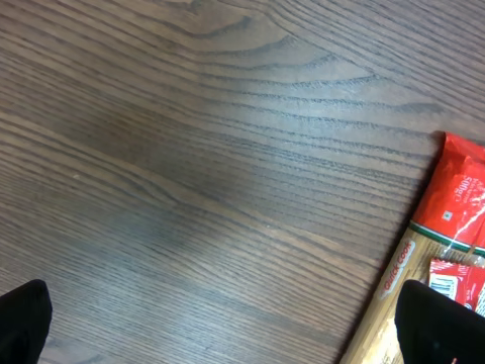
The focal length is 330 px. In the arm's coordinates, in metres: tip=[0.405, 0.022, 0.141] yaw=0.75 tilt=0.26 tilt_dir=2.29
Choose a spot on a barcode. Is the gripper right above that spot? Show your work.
Barcode: at (445, 282)
Going straight down, the gripper lands at: (215, 190)
Offset right in the image ≈ 0.150 m
Offset up in the image ≈ -0.053 m
Image right, in the arm's axes = (cos(yaw), sin(yaw)) = (cos(0.75), sin(0.75)) = (0.732, 0.682)
Image up, in the arm's axes = (-sin(yaw), cos(yaw)) = (-0.682, 0.732)
Move = offset right × image right + offset up × image up = 0.150 × (0.732, 0.682) + (-0.053) × (-0.682, 0.732) = (0.146, 0.064) m
Target = tip + move = (0.405, 0.022) + (0.146, 0.064) = (0.551, 0.086) m
Distance to move = √(0.146² + 0.064²) = 0.159 m
Lined up (within 0.02 m)? 0.159 ≥ 0.02, so no
